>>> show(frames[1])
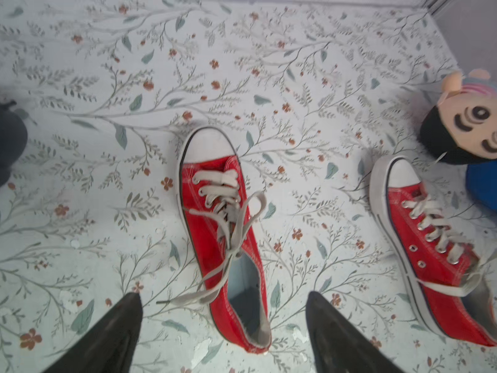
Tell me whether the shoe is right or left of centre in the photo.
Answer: Right
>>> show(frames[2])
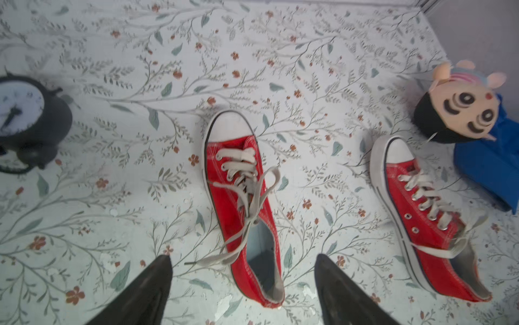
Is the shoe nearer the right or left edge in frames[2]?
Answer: Right
